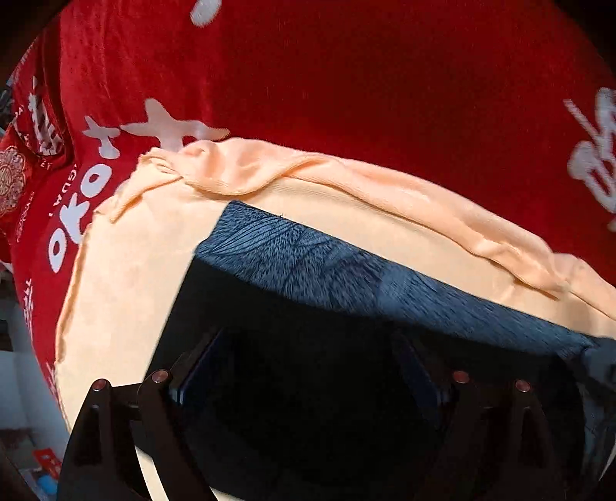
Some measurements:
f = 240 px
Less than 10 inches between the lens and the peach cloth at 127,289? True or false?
true
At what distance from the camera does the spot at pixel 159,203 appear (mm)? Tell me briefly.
The camera is separated from the spot at pixel 159,203 by 177 millimeters.
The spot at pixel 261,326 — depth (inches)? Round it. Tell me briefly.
The depth of the spot at pixel 261,326 is 5 inches.
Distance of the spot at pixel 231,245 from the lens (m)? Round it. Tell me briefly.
In camera coordinates, the spot at pixel 231,245 has a depth of 0.16 meters.
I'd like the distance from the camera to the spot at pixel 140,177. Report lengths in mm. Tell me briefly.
Along the camera's viewing axis, the spot at pixel 140,177 is 186 millimeters out.
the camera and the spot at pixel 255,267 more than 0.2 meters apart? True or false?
false
